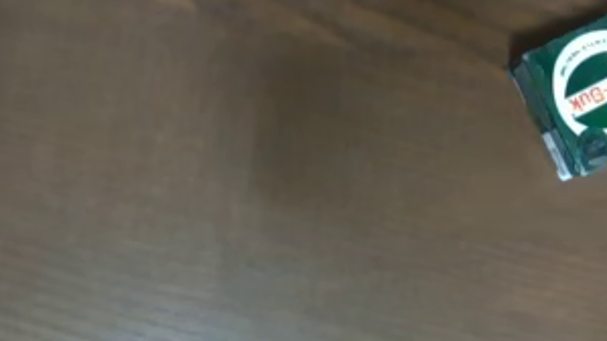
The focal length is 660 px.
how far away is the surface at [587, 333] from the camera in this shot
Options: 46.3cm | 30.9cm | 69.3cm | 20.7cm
30.9cm
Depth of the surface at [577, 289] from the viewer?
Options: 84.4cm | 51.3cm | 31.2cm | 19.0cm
31.2cm
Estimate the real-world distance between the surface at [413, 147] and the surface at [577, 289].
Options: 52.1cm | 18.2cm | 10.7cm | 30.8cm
10.7cm
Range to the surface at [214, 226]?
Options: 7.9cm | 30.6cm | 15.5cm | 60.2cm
30.6cm
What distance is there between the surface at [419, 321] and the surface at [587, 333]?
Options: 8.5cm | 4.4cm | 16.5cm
8.5cm
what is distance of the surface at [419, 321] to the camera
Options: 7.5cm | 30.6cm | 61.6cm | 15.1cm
30.6cm
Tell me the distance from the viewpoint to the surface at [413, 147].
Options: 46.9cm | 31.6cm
31.6cm
